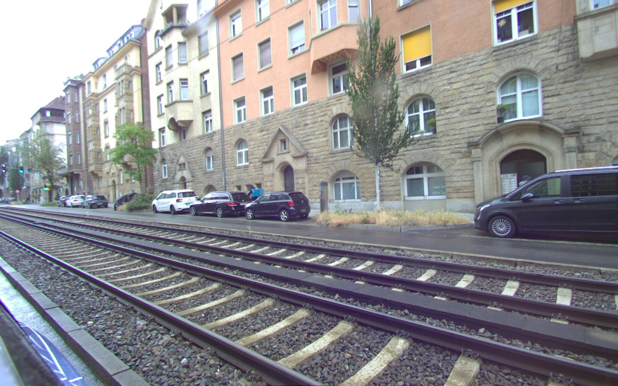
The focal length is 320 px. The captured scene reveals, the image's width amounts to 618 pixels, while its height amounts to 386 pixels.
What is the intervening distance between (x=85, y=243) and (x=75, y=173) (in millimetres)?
49544

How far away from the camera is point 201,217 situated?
20.5m

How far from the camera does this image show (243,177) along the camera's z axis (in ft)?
81.0

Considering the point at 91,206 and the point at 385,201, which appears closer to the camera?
the point at 385,201

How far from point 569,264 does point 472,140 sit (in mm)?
7118

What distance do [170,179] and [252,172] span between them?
1254cm

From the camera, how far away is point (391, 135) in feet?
43.2

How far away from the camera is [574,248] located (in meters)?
7.82

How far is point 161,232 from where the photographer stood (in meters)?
13.2

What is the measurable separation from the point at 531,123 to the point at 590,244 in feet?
20.7

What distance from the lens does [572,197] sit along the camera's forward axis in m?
8.30

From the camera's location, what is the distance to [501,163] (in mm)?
13890

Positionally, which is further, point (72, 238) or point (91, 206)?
point (91, 206)

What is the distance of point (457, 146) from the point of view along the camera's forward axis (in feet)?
47.7

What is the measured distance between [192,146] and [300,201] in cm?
1757

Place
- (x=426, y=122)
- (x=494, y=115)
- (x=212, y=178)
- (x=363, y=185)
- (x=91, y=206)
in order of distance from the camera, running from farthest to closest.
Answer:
(x=91, y=206), (x=212, y=178), (x=363, y=185), (x=426, y=122), (x=494, y=115)

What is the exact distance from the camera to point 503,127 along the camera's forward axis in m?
13.1

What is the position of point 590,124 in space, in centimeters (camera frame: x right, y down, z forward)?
(1034, -235, 1161)

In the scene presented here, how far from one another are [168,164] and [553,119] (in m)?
30.7

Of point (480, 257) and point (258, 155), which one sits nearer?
point (480, 257)

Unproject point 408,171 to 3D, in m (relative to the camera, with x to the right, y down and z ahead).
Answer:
(5.45, -1.01, 16.74)

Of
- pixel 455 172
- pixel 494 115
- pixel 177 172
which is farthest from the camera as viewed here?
pixel 177 172

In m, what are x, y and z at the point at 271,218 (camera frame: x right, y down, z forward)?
(-1.77, 1.41, 17.26)
